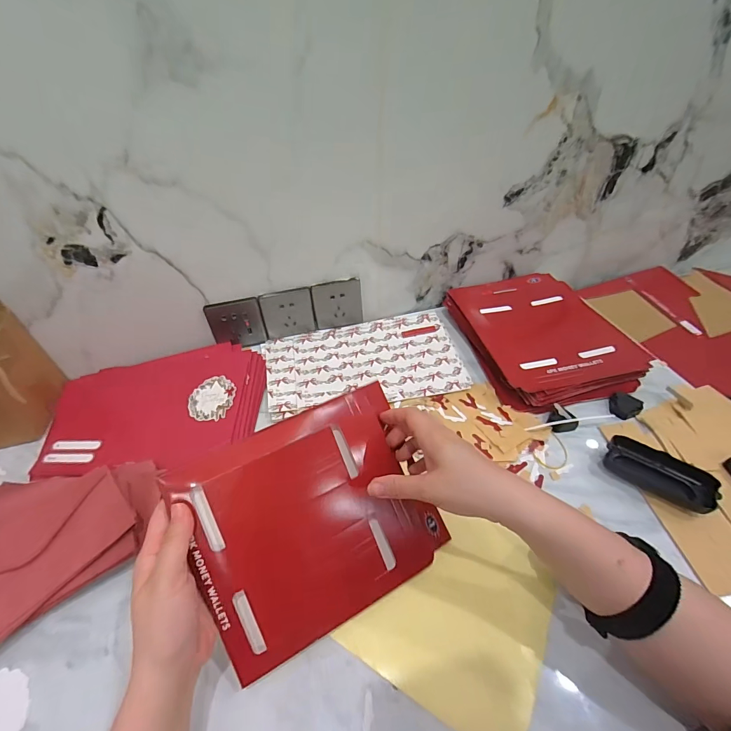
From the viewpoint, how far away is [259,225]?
1.716ft

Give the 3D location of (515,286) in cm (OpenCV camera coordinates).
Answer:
(28.0, -14.6, 69.2)

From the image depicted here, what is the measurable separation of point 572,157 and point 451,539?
60.5 cm

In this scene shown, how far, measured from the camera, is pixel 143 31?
0.373m

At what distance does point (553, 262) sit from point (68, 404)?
2.898ft

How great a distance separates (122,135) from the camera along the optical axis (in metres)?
0.422

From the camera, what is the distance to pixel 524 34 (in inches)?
18.46

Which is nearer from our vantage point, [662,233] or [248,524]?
[248,524]

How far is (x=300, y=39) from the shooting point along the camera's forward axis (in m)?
0.404

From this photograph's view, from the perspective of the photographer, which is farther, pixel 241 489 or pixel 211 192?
pixel 211 192

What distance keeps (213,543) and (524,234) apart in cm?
66.6

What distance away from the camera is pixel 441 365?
1.960 feet

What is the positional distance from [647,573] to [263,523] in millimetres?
308

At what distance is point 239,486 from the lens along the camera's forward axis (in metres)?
0.334

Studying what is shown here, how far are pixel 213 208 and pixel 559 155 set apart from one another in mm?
532

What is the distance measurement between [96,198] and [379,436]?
445mm

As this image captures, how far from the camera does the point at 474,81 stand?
511 mm

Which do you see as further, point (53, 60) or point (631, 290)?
point (631, 290)

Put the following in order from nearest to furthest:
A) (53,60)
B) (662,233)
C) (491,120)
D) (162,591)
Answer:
(162,591) → (53,60) → (491,120) → (662,233)

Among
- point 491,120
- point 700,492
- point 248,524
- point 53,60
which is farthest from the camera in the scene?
point 491,120

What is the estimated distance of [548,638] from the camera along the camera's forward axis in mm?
348

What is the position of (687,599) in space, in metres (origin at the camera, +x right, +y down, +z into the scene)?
(0.242, 0.176, 0.279)

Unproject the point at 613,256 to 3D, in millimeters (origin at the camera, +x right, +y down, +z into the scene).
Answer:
(509, -224, 763)
